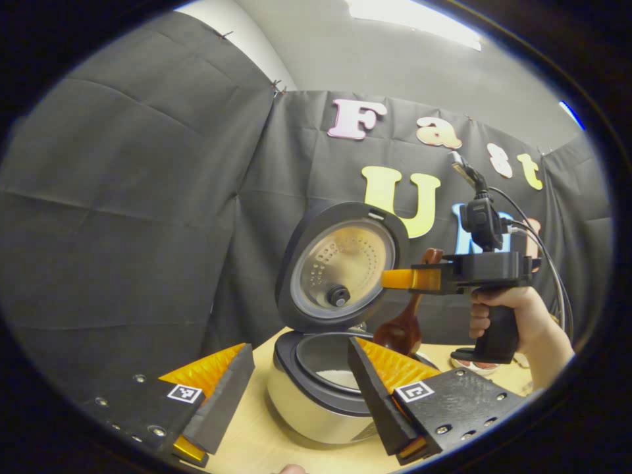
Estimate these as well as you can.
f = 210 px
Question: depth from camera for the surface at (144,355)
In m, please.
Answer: About 0.40 meters.

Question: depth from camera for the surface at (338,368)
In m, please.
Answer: About 0.36 meters.

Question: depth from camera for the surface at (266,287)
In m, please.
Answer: About 0.83 meters.

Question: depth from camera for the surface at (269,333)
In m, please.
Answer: About 0.82 meters.

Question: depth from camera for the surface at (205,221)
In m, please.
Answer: About 0.70 meters.

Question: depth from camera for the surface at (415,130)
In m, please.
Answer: About 0.92 meters.

